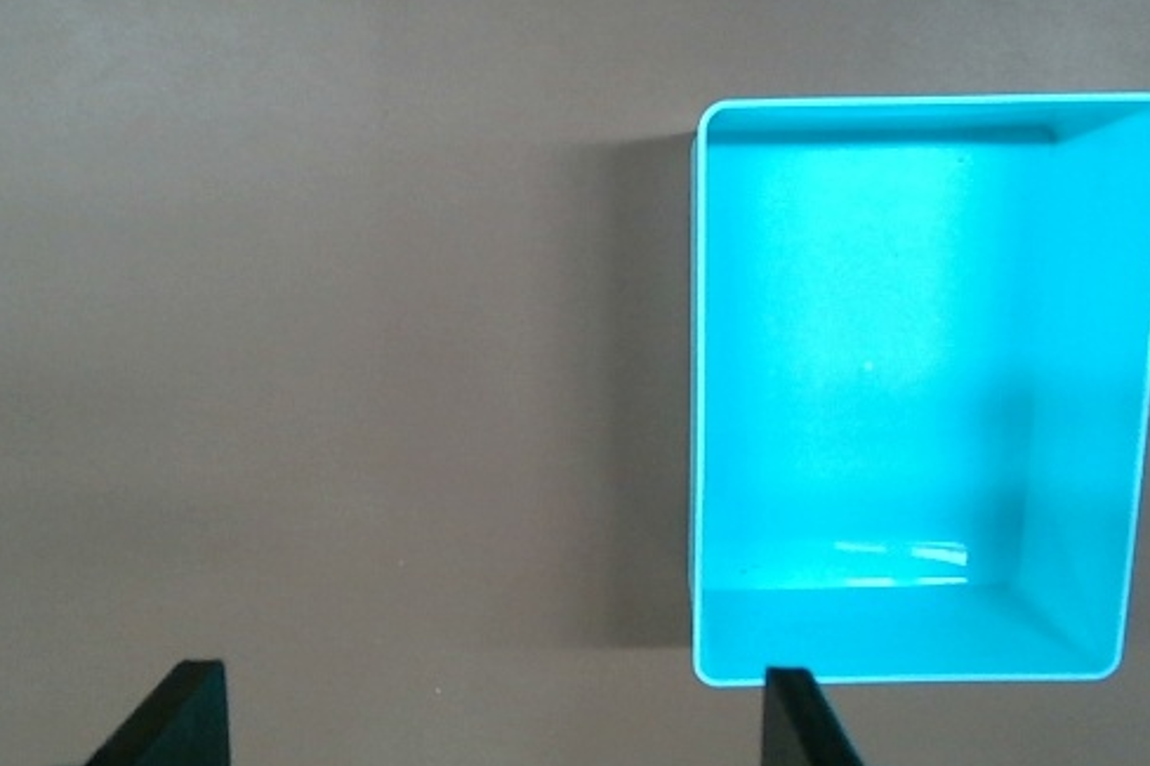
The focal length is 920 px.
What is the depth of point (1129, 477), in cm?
48.4
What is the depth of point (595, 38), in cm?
54.1
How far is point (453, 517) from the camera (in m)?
0.60
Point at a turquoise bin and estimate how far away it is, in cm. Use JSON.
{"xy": [932, 274], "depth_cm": 56.3}
